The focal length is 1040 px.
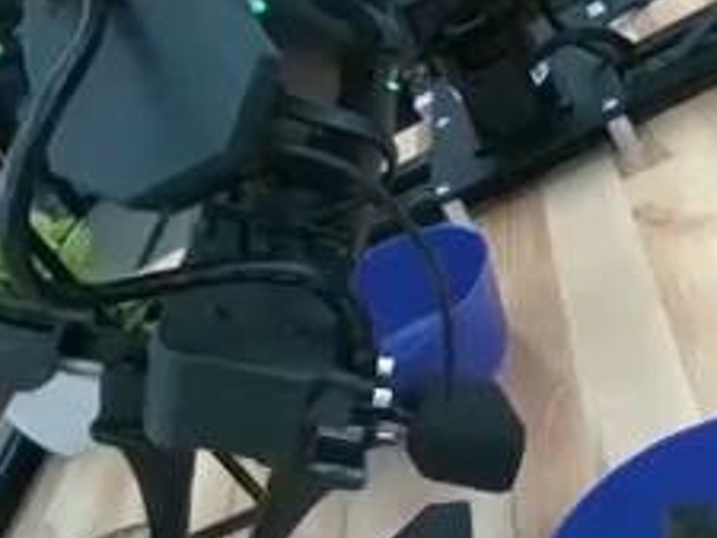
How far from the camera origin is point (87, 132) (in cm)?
28.1

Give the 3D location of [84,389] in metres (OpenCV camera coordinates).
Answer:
(-0.171, 0.078, 0.671)

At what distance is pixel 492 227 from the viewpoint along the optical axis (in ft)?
2.057

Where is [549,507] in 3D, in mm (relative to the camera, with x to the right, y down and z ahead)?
(75, 93, 392)

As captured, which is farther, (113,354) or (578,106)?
(578,106)

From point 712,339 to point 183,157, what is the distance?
251 mm

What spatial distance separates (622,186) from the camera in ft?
1.886

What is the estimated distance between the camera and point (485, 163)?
64.2cm

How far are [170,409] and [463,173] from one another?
38.5 cm

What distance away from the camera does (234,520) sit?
20.01 inches

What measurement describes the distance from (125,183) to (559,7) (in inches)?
17.21

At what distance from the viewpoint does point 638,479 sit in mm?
310

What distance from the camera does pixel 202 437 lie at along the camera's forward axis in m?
0.292

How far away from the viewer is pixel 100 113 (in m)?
0.282

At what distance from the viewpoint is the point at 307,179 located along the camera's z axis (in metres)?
0.324

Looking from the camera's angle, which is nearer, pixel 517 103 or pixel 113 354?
pixel 113 354

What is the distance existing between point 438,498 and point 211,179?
21.7 centimetres

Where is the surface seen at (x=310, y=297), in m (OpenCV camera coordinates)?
(-0.013, 0.009, 0.313)

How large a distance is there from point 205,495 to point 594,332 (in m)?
0.224

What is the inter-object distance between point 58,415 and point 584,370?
1.192 ft
